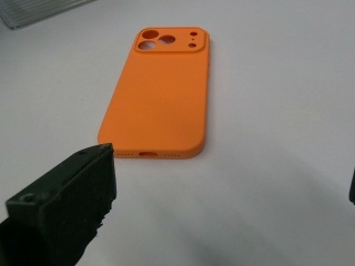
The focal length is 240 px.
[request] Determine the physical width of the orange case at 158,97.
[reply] 0.075 m.
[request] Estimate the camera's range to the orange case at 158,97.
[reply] 0.188 m.
